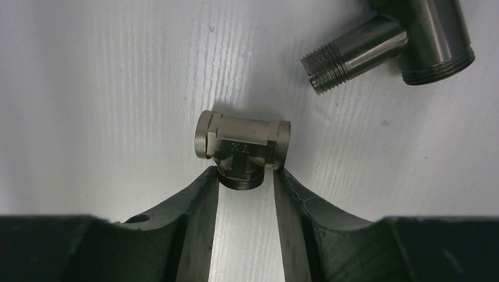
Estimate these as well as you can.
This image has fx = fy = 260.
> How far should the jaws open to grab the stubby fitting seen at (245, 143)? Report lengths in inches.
Width-wise, the stubby fitting seen at (245, 143) comes in at 1.7 inches.
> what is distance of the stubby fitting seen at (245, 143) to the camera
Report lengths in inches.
The range from the camera to the stubby fitting seen at (245, 143) is 4.8 inches.
